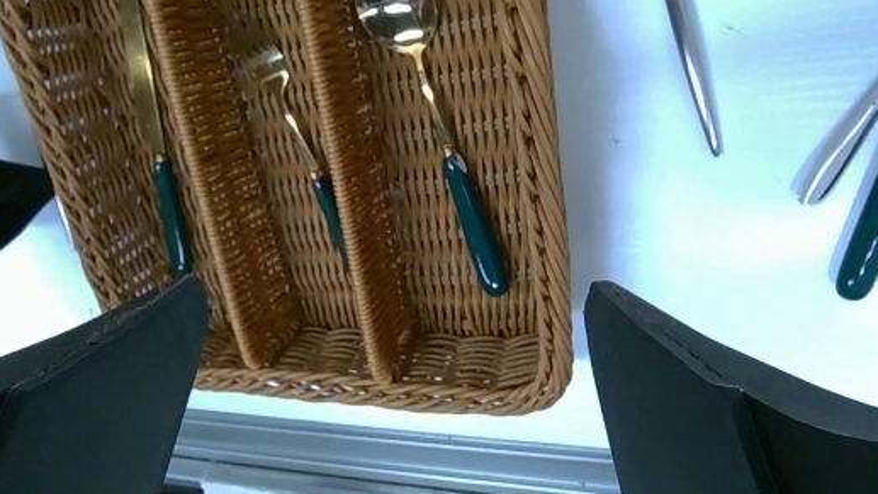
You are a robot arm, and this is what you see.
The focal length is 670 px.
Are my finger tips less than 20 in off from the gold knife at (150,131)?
Yes.
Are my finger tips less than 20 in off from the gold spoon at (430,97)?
Yes.
